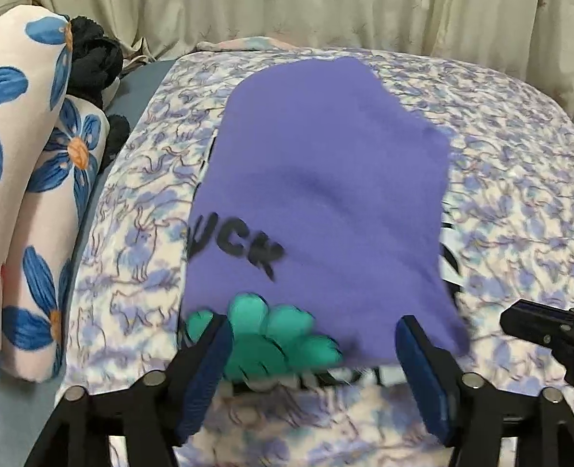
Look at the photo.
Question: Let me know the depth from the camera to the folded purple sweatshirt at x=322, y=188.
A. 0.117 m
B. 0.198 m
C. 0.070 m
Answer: B.

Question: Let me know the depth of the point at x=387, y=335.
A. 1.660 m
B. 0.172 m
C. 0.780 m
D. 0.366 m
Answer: B.

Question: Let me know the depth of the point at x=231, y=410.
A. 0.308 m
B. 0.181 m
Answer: A.

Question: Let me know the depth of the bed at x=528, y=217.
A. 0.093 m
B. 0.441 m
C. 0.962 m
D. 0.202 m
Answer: B.

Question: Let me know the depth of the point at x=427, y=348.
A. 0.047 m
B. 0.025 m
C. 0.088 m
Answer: C.

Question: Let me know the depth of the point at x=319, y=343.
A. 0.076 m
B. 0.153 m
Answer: B.

